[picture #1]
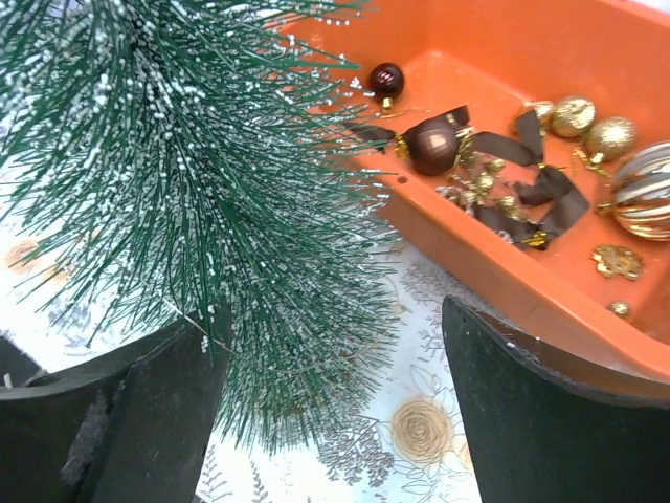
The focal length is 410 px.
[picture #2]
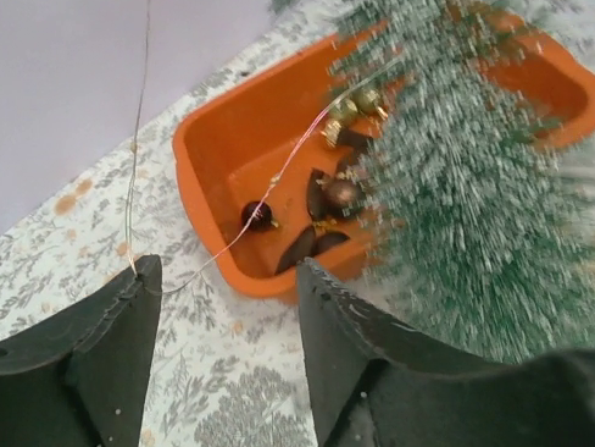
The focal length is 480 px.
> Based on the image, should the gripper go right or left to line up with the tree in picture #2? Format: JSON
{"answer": "right"}
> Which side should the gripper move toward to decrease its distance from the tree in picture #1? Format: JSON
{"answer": "left"}
